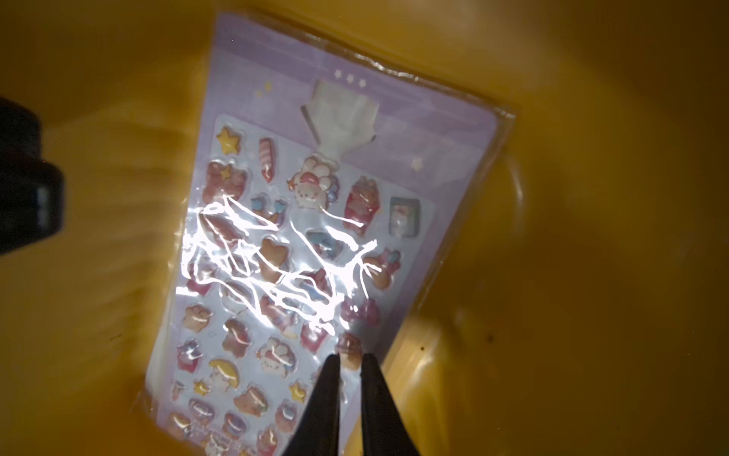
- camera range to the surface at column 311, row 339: 113 millimeters
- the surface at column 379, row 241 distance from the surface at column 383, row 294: 21 millimeters
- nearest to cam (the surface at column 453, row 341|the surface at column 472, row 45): the surface at column 472, row 45
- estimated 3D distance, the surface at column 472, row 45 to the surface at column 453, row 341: 98 millimeters
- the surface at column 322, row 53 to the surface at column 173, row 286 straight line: 116 millimeters
